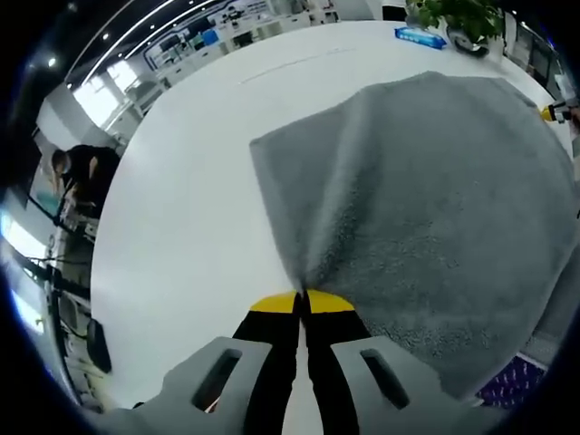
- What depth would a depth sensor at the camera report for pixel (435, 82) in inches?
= 7.5
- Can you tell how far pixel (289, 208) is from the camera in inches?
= 6.1
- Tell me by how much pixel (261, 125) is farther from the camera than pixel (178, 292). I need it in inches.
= 3.2
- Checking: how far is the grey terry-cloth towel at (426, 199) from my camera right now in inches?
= 5.0
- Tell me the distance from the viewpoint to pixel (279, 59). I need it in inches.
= 14.7
